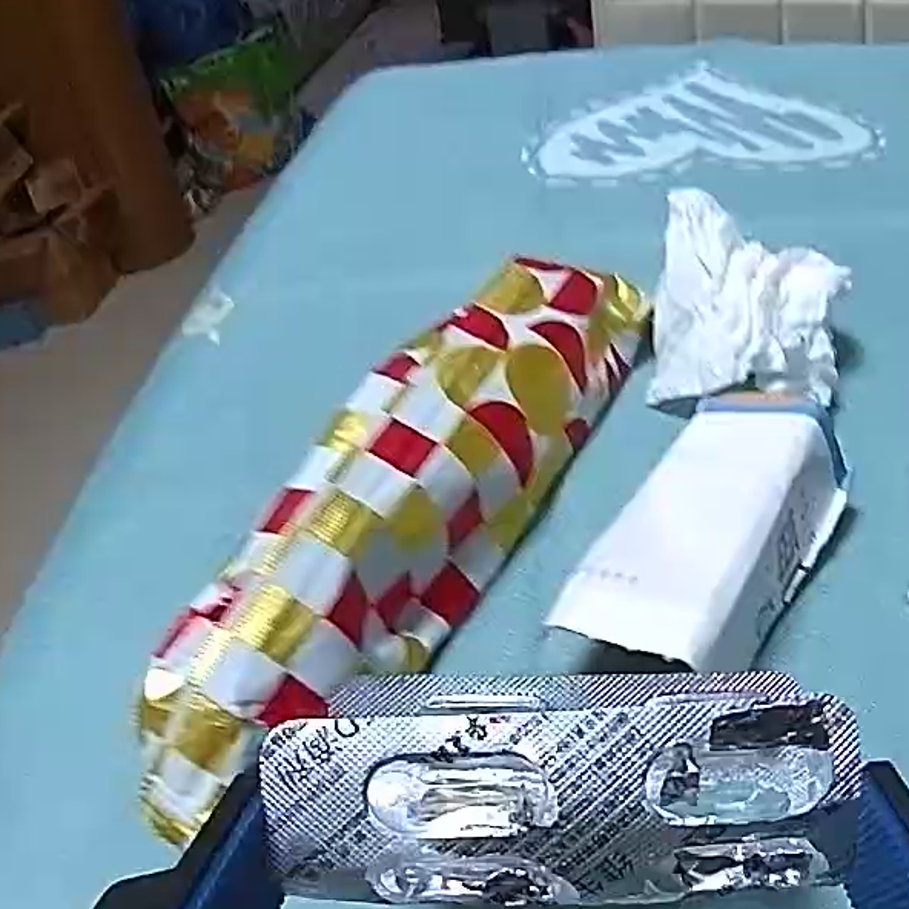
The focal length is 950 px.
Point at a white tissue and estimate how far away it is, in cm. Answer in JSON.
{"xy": [737, 294], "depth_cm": 25.5}
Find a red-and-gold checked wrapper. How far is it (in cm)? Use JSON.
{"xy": [395, 502], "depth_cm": 19.3}
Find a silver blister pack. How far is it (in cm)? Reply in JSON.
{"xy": [564, 791], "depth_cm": 10.9}
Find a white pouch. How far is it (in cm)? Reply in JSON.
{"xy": [710, 532], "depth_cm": 18.9}
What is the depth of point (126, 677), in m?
0.213
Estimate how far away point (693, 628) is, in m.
0.171
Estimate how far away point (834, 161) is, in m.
0.378
